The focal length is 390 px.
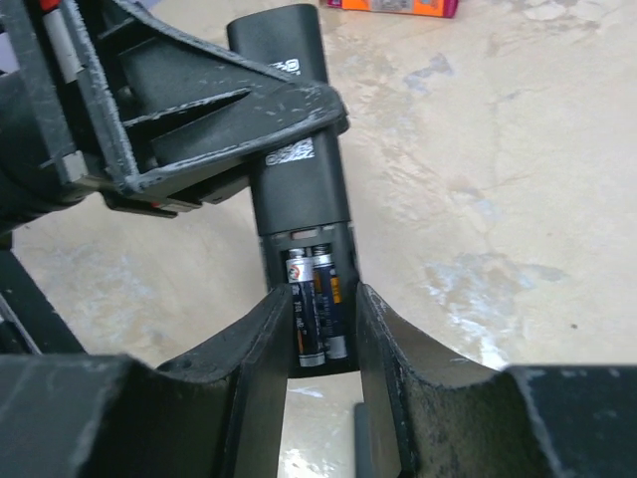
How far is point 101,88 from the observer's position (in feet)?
0.449

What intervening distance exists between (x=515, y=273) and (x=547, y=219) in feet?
0.200

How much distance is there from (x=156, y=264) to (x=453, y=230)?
0.921 ft

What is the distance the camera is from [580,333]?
1.024 feet

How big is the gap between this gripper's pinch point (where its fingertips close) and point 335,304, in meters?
0.007

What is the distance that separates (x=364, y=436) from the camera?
0.973 feet

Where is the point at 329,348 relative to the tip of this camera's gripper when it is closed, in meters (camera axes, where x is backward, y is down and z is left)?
(-0.002, 0.022, -0.003)

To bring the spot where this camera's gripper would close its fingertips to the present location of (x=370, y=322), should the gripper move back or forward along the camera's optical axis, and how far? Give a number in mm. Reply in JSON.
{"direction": "back", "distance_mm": 46}

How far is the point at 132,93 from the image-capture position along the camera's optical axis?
14.9 cm

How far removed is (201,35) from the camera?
0.477m

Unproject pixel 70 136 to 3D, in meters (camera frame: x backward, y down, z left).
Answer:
(-0.134, -0.037, 0.089)

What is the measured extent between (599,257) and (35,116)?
0.395 meters

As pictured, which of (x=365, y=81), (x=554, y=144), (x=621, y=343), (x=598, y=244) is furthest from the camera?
(x=365, y=81)

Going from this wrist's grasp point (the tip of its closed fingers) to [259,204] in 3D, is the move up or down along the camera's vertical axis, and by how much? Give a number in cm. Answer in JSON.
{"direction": "up", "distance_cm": 3.4}

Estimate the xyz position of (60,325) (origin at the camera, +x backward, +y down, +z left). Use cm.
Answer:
(-36.6, 7.6, 25.2)

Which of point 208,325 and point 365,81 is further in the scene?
point 365,81

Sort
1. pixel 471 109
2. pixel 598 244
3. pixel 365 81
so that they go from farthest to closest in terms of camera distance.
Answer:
pixel 365 81, pixel 471 109, pixel 598 244

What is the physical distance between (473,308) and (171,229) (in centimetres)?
29.1

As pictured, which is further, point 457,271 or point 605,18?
point 605,18

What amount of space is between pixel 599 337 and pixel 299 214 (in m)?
0.292

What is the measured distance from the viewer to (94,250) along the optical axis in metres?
0.388

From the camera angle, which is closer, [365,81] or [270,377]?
[270,377]

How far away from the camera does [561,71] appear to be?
1.317 feet

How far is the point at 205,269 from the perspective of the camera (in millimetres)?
368

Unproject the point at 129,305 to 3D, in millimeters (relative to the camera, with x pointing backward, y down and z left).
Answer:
(-364, 56, 184)

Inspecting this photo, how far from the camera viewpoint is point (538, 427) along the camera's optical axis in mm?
31

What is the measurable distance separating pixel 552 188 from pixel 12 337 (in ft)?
1.714
